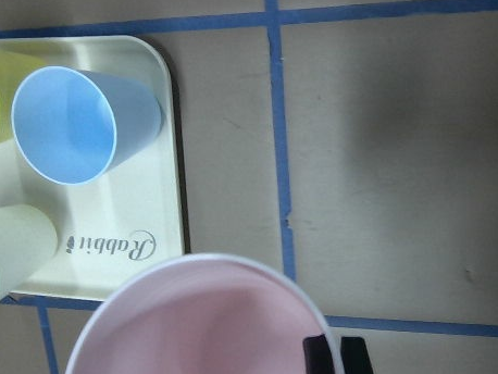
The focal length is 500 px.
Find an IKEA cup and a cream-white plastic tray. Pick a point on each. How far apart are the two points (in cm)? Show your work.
IKEA cup: at (81, 122), depth ≈ 38.8 cm
Cream-white plastic tray: at (116, 222), depth ≈ 43.0 cm
Difference across the image ≈ 8.1 cm
Depth difference = 43.0 − 38.8 = 4.2 cm
Distance = √(difference across the image² + depth difference²) = √(8.1² + 4.2²) = 9.1 cm
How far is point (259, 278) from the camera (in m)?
0.19
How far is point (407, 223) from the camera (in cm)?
38.4
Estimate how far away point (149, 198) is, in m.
0.42
